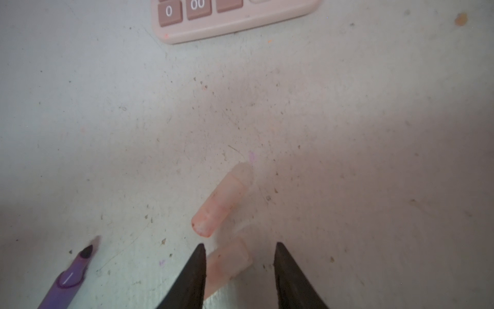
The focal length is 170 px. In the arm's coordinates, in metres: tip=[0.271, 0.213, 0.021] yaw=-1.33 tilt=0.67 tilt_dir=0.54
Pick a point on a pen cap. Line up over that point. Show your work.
Pen cap: pixel (229, 260)
Spot straight below the gripper: (239, 245)
Error right in the image ≈ -0.006 m
Error up in the image ≈ -0.009 m
Image right, in the arm's axes = (cos(yaw), sin(yaw)) = (cos(-1.33), sin(-1.33)) = (0.238, -0.971)
Image up, in the arm's axes = (-sin(yaw), cos(yaw)) = (0.971, 0.238)
Move = error right × image right + error up × image up = -0.006 × (0.238, -0.971) + (-0.009) × (0.971, 0.238) = (-0.010, 0.004) m
New position = tip + move = (0.271, 0.213) + (-0.010, 0.004) = (0.261, 0.217) m
Length of the move = √((-0.010)² + 0.004²) = 0.011 m
Lined up before moving (within 0.02 m)? 0.011 < 0.02, so yes
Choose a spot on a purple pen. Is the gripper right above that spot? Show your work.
Purple pen: pixel (68, 279)
Spot straight below the gripper: (239, 245)
Error right in the image ≈ -0.114 m
Error up in the image ≈ -0.024 m
Image right, in the arm's axes = (cos(yaw), sin(yaw)) = (cos(-1.33), sin(-1.33)) = (0.238, -0.971)
Image up, in the arm's axes = (-sin(yaw), cos(yaw)) = (0.971, 0.238)
Move = error right × image right + error up × image up = -0.114 × (0.238, -0.971) + (-0.024) × (0.971, 0.238) = (-0.050, 0.105) m
New position = tip + move = (0.271, 0.213) + (-0.050, 0.105) = (0.221, 0.318) m
Length of the move = √((-0.050)² + 0.105²) = 0.116 m
Lined up (within 0.02 m)? 0.116 ≥ 0.02, so no
